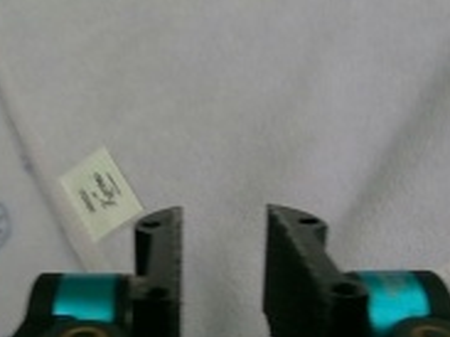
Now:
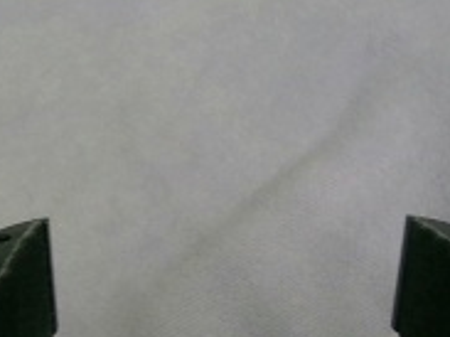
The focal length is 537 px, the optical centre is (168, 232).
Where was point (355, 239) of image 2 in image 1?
out of view
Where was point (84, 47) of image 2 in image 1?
out of view
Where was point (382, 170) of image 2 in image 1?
out of view
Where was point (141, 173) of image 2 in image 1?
[366, 14]
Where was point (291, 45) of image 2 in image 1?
out of view
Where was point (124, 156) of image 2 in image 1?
[347, 0]
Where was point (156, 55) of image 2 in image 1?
out of view
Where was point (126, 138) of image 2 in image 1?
out of view
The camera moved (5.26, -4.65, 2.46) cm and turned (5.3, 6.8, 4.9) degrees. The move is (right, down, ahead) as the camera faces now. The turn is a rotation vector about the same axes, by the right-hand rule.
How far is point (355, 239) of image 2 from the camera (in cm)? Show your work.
Same point in image 1: out of view, so can't triangulate
Estimated depth ≈ 16.3 cm
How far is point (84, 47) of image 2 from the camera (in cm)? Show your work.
Same point in image 1: out of view, so can't triangulate
Estimated depth ≈ 23.6 cm
